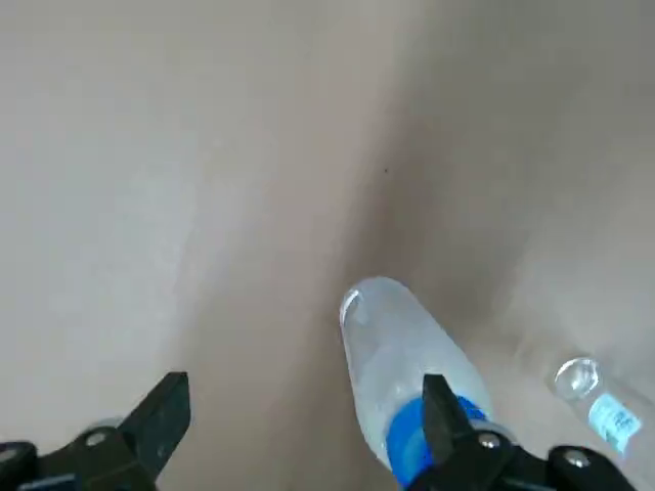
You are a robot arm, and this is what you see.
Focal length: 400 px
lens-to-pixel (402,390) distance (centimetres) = 20.5
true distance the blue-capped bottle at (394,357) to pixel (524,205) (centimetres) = 30.3
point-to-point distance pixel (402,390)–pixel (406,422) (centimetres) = 2.6
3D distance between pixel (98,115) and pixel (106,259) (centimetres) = 15.3
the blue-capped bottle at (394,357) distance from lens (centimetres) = 23.8
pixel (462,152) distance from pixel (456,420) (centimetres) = 38.0
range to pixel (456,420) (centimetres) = 10.8
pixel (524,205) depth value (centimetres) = 44.9
